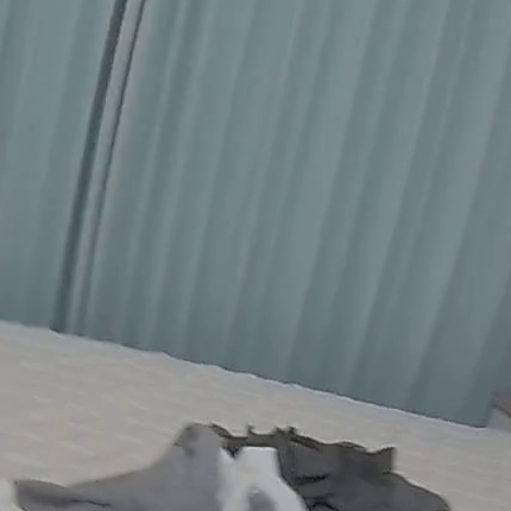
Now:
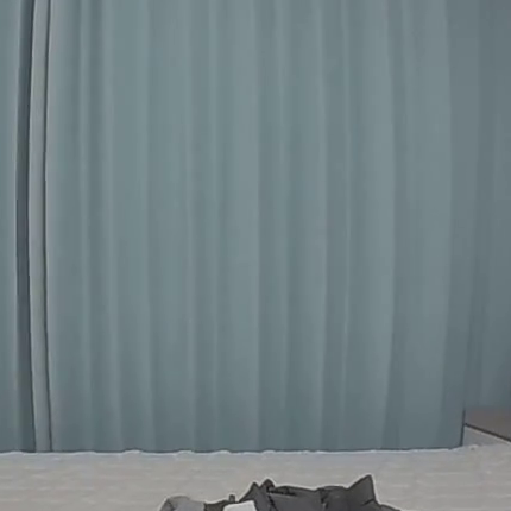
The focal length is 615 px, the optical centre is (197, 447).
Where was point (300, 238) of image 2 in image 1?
[379, 177]
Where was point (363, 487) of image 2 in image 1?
[384, 458]
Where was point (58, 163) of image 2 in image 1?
[150, 42]
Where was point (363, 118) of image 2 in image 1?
[474, 71]
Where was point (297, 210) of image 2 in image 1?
[384, 148]
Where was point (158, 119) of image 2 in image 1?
[263, 20]
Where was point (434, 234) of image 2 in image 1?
out of view
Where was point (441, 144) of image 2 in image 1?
out of view
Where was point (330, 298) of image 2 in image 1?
[395, 246]
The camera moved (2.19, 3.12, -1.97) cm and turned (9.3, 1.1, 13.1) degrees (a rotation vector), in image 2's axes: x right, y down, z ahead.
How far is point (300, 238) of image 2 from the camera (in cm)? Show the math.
In image 1: (379, 177)
Lens distortion: too large to triangulate
Depth by eye ~ 168.2 cm
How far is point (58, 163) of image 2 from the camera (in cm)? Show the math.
In image 1: (150, 42)
Lens distortion: too large to triangulate
Depth by eye ~ 153.5 cm
